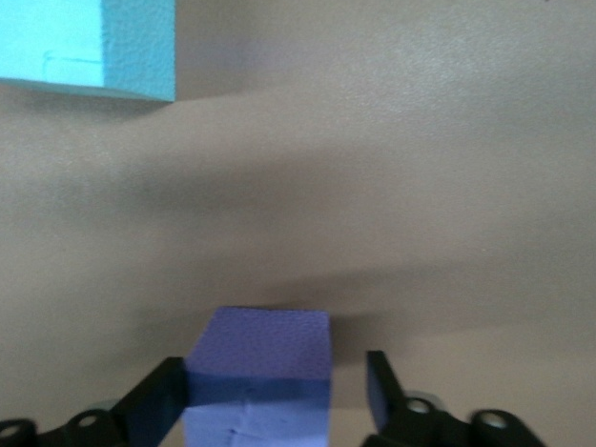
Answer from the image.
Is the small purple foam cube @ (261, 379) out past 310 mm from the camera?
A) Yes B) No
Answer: B
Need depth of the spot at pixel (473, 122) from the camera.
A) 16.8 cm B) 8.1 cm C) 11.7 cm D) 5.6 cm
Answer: A
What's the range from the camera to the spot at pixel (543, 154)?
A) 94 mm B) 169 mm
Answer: B
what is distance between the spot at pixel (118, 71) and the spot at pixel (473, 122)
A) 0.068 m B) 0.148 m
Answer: B
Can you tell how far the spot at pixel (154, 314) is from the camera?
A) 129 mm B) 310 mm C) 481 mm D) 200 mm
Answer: D
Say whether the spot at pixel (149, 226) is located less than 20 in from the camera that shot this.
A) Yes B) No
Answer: A
